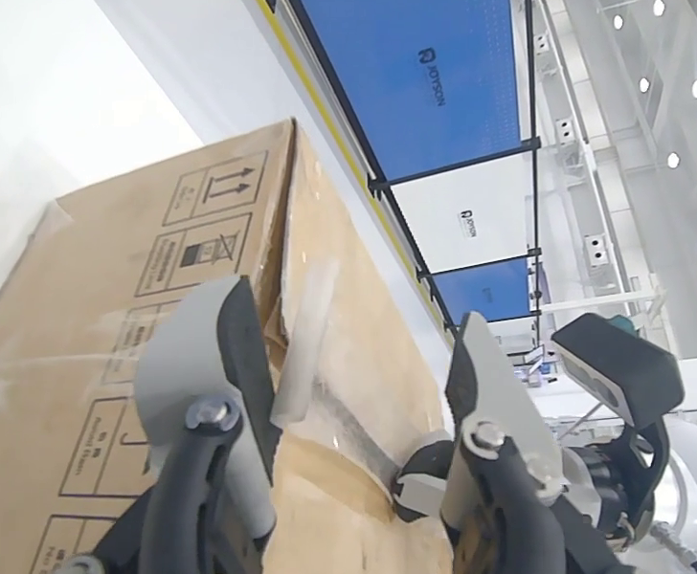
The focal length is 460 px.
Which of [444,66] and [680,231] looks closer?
[444,66]

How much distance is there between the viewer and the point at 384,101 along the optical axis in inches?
105.49

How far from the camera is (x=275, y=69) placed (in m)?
2.073

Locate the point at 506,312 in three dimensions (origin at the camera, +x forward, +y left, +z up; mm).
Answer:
(4949, -1710, -276)

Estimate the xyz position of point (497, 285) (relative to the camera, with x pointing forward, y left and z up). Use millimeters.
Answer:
(4484, -1449, 11)

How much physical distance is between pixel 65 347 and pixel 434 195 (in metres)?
3.346

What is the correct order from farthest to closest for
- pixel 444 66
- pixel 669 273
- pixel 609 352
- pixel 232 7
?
pixel 669 273, pixel 444 66, pixel 232 7, pixel 609 352

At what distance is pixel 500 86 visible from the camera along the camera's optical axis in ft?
8.544

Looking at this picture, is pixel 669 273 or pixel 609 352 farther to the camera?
pixel 669 273

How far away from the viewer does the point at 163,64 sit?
52.28 inches

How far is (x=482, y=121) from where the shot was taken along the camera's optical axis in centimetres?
280.2

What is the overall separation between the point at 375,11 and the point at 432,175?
1.195m

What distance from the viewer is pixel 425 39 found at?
7.771ft

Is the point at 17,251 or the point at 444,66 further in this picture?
the point at 444,66

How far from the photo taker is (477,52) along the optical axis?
2.423m

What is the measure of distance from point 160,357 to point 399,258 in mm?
3691

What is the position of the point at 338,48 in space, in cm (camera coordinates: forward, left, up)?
(239.3, 5.3, 121.1)

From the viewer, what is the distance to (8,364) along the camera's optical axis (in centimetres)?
18.5

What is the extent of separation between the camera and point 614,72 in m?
7.869

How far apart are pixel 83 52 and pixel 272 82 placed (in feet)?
6.133

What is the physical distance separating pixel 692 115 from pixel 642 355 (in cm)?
949.9

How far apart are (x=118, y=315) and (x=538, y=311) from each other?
17.128 feet

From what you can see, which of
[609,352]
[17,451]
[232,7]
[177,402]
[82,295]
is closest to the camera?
[177,402]
